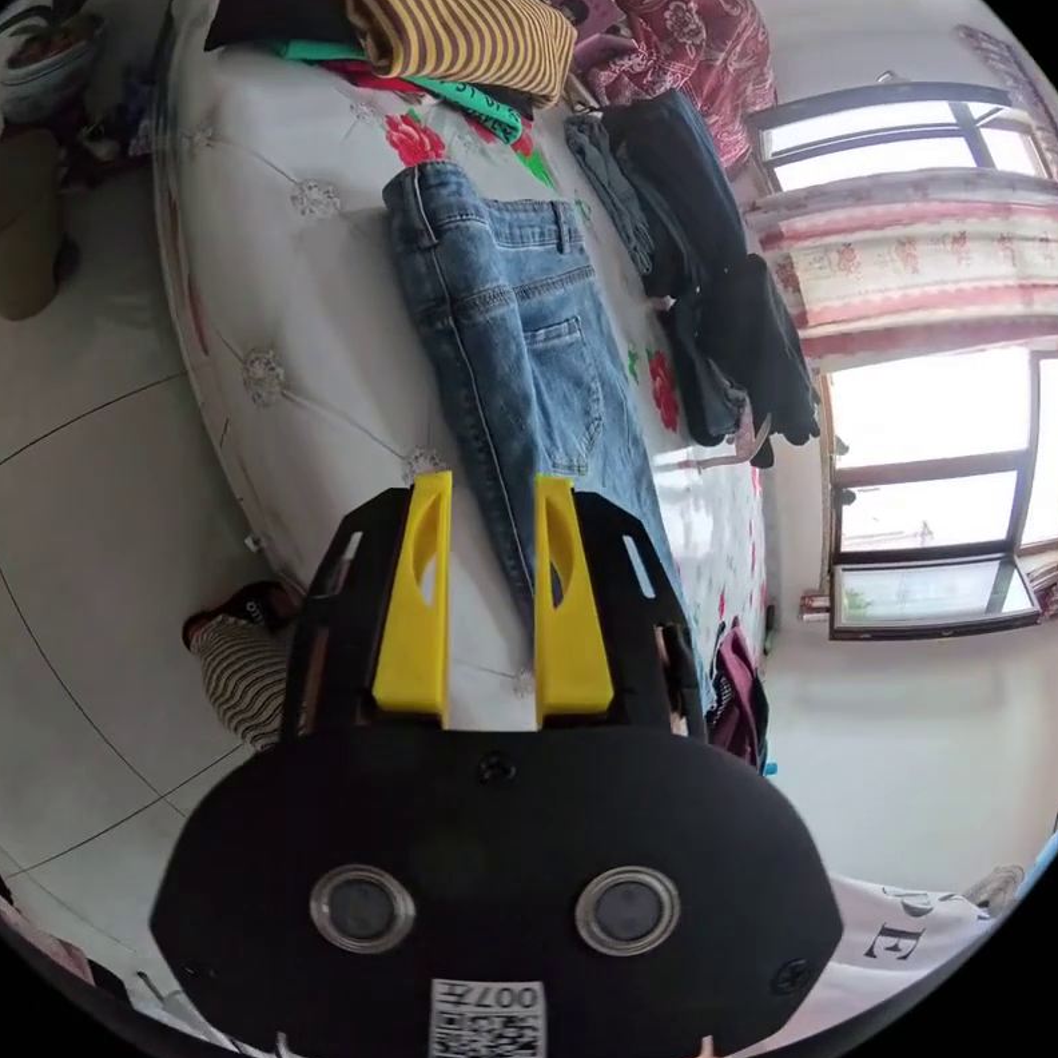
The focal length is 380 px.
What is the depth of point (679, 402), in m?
0.749
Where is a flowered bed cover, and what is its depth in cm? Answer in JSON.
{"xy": [310, 374], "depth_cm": 21.2}
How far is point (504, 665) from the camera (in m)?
0.299
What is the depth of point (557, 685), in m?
0.064
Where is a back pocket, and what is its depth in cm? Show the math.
Location: (568, 393)
Opposite edges: (557, 324), (577, 475)
Size in the image = sqrt((577 - 557)^2 + (475 - 324)^2) = 152 px
True size: about 15.5 cm
Depth = focal length * true size / size in the image = 380 * 15.5 / 152 = 38.8 cm
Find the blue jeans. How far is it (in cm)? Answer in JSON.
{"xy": [506, 307], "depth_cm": 22.9}
